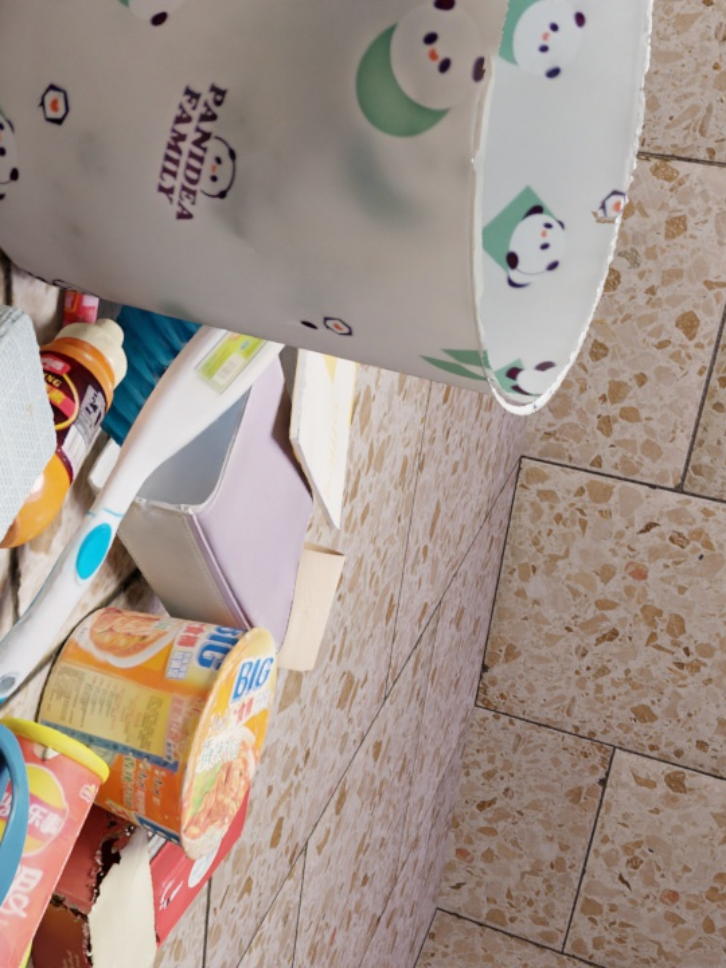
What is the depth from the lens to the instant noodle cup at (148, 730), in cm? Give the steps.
Edges: (189, 620), (191, 858)
Real span across the line of sight: about 15.4 cm
Span in the image = sqrt((191 - 189)^2 + (858 - 620)^2) = 238 px
Focal length: about 1230 px
Depth = focal length * real span / span in the image = 1230 * 15.4 / 238 = 79.6 cm
